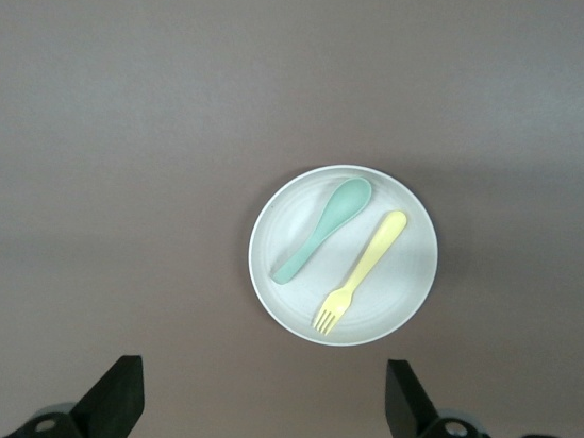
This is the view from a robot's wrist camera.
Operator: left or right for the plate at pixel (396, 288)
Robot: Hmm, right.
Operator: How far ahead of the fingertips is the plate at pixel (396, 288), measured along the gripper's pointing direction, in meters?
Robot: 0.296 m along the approach axis.
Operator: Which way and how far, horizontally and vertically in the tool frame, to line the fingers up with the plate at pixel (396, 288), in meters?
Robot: It's 0.127 m to the right and 0.033 m down in the gripper's frame.
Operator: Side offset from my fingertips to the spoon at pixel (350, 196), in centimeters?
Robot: Estimate: 7.1 cm to the right.
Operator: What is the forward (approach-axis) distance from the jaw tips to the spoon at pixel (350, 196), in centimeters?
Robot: About 27.1 cm along the axis.
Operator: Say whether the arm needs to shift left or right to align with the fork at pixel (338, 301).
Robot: Confirmed: right.
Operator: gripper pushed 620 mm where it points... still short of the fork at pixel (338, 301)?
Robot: no
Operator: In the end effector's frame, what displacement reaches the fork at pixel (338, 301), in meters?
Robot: In the end effector's own frame, reaching the fork at pixel (338, 301) takes a move of 0.063 m to the right, 0.048 m down and 0.296 m forward.
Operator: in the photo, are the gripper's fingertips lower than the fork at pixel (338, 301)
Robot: Yes.
